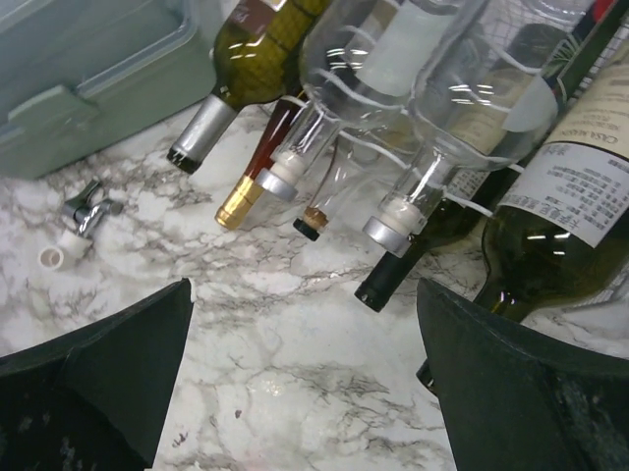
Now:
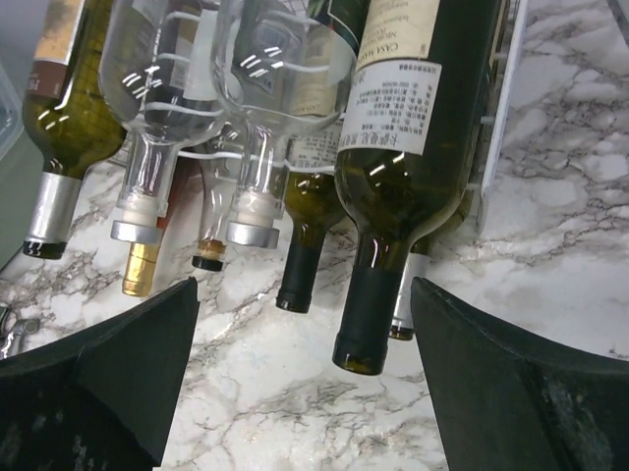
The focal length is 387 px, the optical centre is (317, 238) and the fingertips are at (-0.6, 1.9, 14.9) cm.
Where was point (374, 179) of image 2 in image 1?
[529, 243]
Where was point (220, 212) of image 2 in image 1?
[337, 189]
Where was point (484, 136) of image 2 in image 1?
out of view
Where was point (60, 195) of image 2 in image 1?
[216, 120]
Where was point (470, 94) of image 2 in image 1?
out of view
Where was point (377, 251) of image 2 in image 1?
[501, 302]
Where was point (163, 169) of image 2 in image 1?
[319, 139]
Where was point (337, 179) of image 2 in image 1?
[489, 224]
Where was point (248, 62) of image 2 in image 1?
[457, 87]
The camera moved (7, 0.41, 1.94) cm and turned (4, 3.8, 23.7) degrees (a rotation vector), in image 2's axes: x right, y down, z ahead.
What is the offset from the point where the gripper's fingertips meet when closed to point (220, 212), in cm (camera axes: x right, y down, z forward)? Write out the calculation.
In image 1: (337, 189)
Lens distortion: small
With the camera's turn undone = (337, 189) rotated by (-4, -3.8, -23.7) degrees = (296, 217)
Disparity in x = 296 − 220 = 76 px
Pixels from centre = 296 − 317 = -21 px
Depth = (focal length × move right − pixels from centre × move ahead) ÷ disparity = (387 × 7 − (-21) × 1.94) ÷ 76 = (2709 − (-40.74)) ÷ 76 = 2749.74 ÷ 76 = 36.2 cm
Right of the camera = (x − centre x) × depth ÷ focal length = (220 − 317) × 36.2 ÷ 387 = -9.1 cm
Down from the camera = (y − centre y) × depth ÷ focal length = (212 − 238) × 36.2 ÷ 387 = -2.4 cm
From the fingertips = (right, down, depth) − fingertips = (-9.1, -2.4, 36.2) − (-0.6, 1.9, 14.9) = (-8.5, -4.3, 21.3) cm
Between the fingers? no
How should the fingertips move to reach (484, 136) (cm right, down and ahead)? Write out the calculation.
In image 1: out of view, so can't triangulate
Depth ≈ 21.9 cm
Right of the camera = (x − centre x) × depth ÷ focal length = (484 − 317) × 21.9 ÷ 387 = 9.5 cm
Down from the camera = (y − centre y) × depth ÷ focal length = (136 − 238) × 21.9 ÷ 387 = -5.8 cm
From the fingertips = (right, down, depth) − fingertips = (9.5, -5.8, 21.9) − (-0.6, 1.9, 14.9) = (10.1, -7.7, 7.0) cm
Between the fingers? no
